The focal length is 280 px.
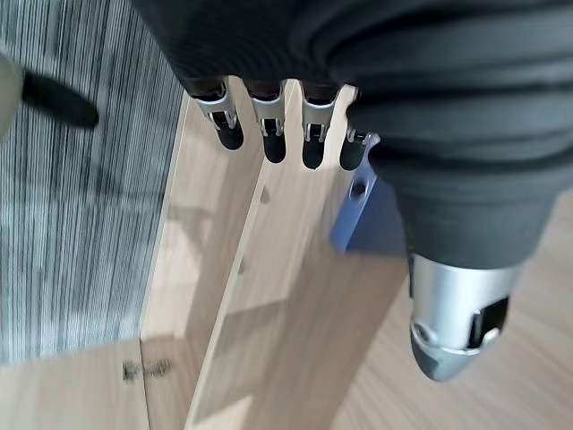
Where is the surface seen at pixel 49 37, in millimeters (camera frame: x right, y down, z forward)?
(-400, -316, 451)

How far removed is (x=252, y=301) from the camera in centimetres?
31.4

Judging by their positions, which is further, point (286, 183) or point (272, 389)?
point (272, 389)

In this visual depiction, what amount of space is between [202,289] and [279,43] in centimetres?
67.5

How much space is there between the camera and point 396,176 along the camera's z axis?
60 millimetres

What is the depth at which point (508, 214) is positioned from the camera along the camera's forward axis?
52 millimetres

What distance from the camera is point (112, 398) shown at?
0.57 m

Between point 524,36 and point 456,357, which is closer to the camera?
point 524,36

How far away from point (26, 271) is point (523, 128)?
0.81 metres

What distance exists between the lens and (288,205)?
280mm

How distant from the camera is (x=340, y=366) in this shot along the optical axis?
0.49 m

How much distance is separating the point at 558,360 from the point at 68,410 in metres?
0.81

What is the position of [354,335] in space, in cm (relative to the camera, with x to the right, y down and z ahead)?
(10.0, 17.4, 46.1)

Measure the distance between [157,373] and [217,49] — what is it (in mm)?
739

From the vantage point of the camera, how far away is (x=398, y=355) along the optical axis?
0.49 m

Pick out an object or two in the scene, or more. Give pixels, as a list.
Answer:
- folder (356,216)

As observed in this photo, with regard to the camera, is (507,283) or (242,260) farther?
(242,260)

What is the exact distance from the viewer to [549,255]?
35.0cm
